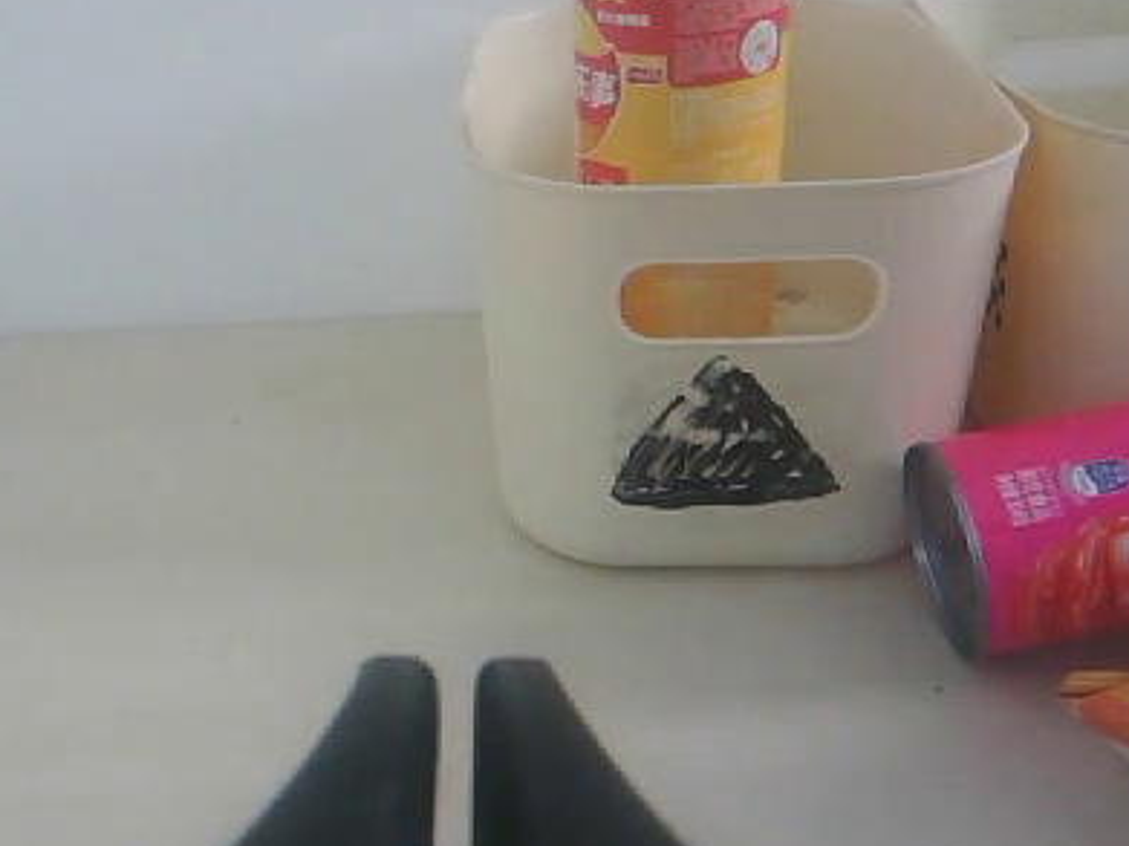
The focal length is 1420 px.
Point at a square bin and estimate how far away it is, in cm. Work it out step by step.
Location: (729, 434)
Opposite edges: (485, 299), (989, 272)
Size in the image = sqrt((989 - 485)^2 + (299 - 272)^2) = 505 px
Real size ≈ 15.7 cm
Depth = focal length * real size / size in the image = 1420 * 15.7 / 505 = 44.1 cm
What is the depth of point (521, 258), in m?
0.437
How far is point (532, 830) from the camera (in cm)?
8.5
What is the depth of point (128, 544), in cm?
52.3
